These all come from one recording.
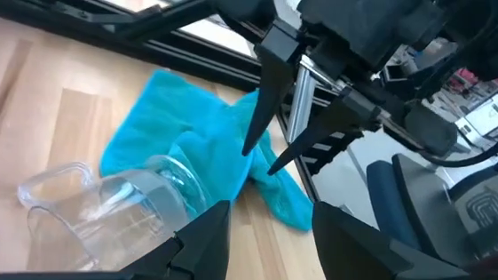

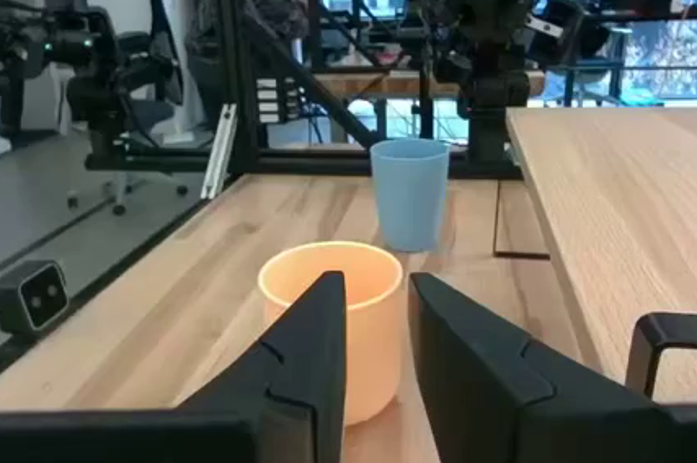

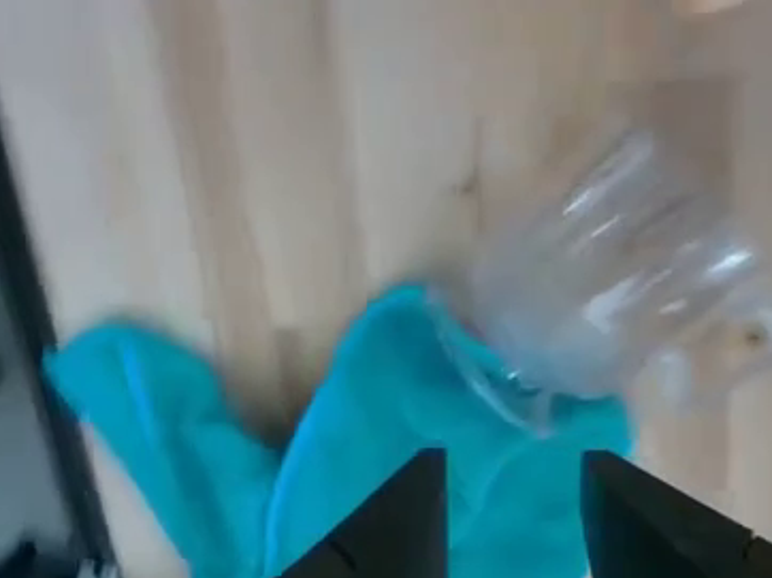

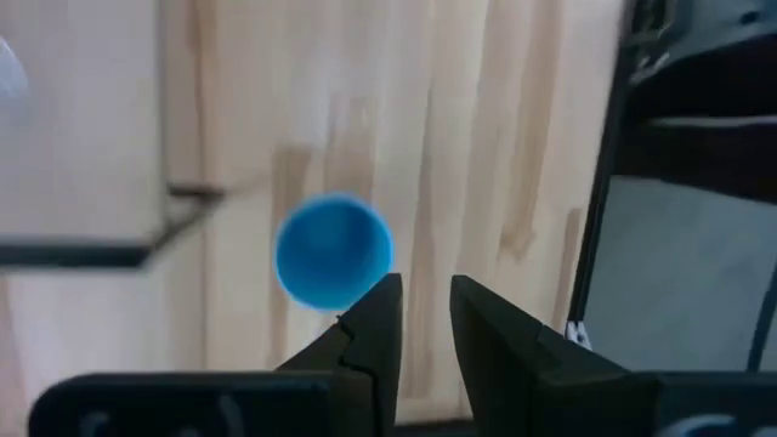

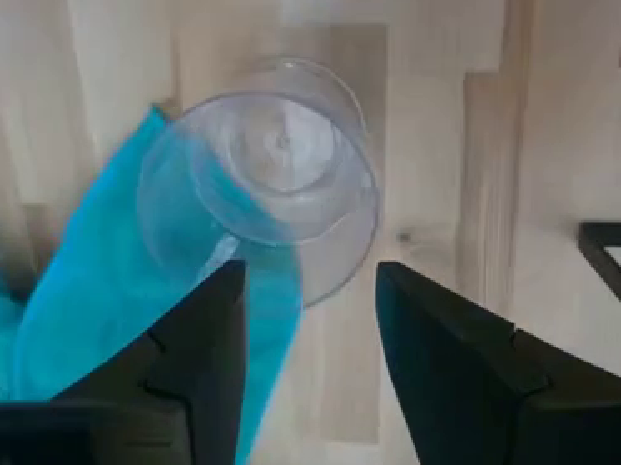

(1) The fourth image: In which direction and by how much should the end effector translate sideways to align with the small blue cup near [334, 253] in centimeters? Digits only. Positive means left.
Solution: 5.7
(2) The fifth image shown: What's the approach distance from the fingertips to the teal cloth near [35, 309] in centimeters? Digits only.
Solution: 12.3
